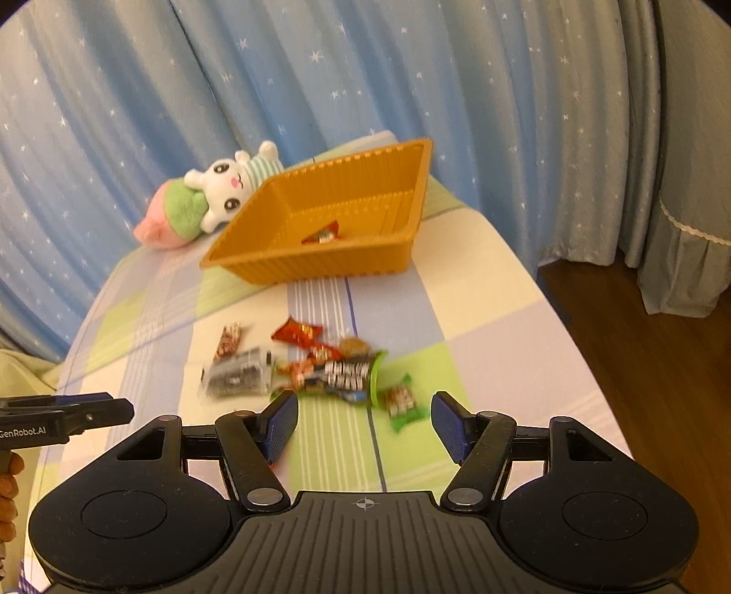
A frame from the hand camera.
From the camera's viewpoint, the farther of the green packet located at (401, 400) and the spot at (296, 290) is the spot at (296, 290).
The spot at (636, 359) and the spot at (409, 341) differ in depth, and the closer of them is the spot at (409, 341).
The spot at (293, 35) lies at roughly 54.2 centimetres from the camera.
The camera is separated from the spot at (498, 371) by 24.8 centimetres.
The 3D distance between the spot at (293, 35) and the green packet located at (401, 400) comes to 75.2 centimetres.
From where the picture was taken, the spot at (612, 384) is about 87.0 centimetres away.
